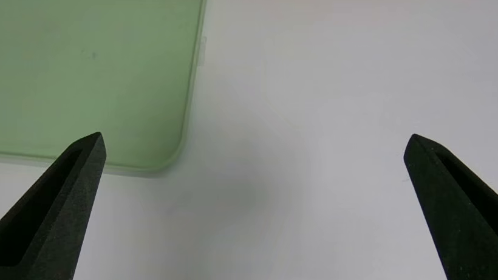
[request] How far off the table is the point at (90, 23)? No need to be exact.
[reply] 0 cm
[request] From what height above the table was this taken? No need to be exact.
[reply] 34 cm
